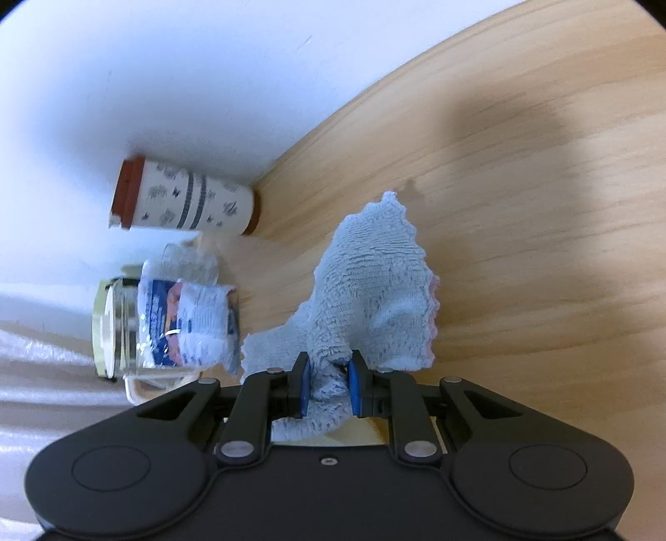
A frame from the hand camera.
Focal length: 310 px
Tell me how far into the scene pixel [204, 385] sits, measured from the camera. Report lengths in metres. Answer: 0.084 m
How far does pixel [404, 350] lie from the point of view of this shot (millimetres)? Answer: 142 mm
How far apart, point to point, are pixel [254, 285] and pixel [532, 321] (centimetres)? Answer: 31.9 cm
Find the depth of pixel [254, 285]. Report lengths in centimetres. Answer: 38.7 cm
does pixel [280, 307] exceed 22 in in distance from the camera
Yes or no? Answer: no
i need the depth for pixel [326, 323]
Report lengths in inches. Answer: 5.3 in
